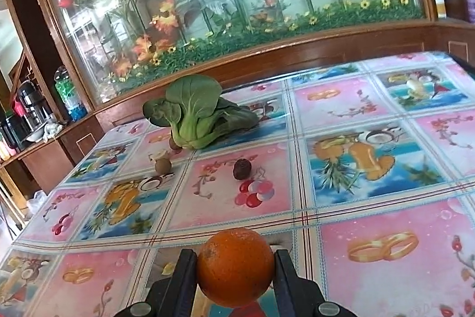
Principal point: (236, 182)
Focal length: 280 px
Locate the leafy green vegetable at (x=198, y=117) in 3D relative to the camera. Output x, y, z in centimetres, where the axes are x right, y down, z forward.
[-4.7, -8.9, 35.3]
